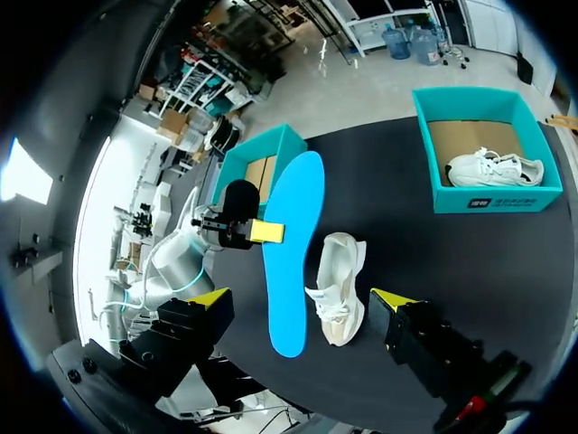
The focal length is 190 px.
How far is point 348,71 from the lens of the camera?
5.904ft

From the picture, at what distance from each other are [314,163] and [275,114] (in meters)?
2.615

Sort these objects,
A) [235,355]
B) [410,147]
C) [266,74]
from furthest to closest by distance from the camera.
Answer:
[266,74]
[235,355]
[410,147]

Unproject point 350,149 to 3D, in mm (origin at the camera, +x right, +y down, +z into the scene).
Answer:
(161, -239, 575)

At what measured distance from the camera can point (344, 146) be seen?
0.592 m

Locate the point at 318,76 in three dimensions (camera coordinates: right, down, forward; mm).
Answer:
(236, -2073, 2103)

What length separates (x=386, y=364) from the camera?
34.3 centimetres

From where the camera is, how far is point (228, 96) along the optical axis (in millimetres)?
2717

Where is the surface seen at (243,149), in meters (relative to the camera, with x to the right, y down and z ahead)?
(-0.257, -0.322, 0.767)

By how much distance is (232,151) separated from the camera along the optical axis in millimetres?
783

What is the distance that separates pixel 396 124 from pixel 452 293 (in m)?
0.513

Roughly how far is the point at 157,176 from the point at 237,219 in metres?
4.413

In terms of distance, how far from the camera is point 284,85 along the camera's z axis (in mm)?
2528

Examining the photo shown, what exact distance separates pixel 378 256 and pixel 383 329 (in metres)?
0.394

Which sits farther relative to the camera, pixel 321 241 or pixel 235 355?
pixel 235 355

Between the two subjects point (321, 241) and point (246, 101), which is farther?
point (246, 101)

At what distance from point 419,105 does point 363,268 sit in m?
0.442

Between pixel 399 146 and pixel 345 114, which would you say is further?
pixel 345 114

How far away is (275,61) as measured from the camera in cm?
277.6

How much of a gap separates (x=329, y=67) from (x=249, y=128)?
156.6 centimetres

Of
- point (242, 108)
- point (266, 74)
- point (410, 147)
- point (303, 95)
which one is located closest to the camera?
point (410, 147)

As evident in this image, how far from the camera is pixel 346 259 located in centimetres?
46.2

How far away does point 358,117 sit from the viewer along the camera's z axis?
155.2 cm
